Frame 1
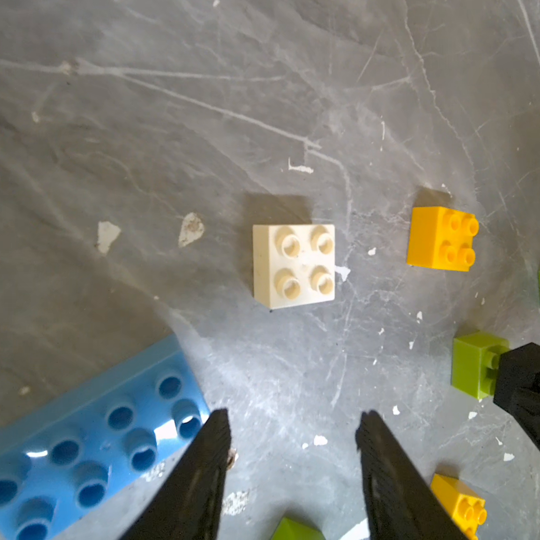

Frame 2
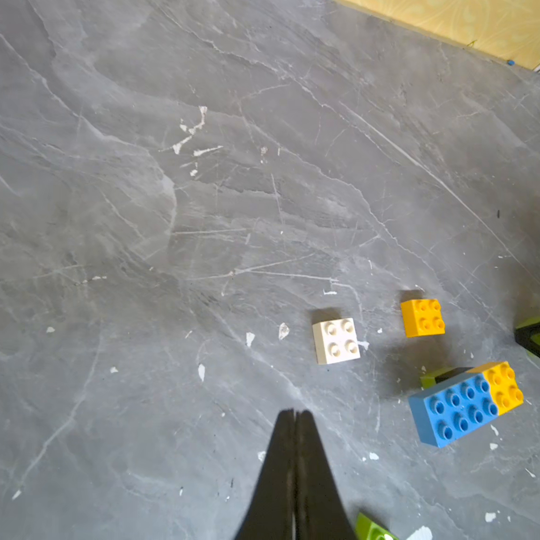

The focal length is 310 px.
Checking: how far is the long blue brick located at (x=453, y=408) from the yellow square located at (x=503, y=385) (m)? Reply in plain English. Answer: A string stretched from the long blue brick located at (x=453, y=408) to the yellow square located at (x=503, y=385) would measure 0.057 meters.
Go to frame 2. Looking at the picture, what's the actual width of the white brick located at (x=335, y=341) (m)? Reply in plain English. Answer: The real width of the white brick located at (x=335, y=341) is roughly 0.036 meters.
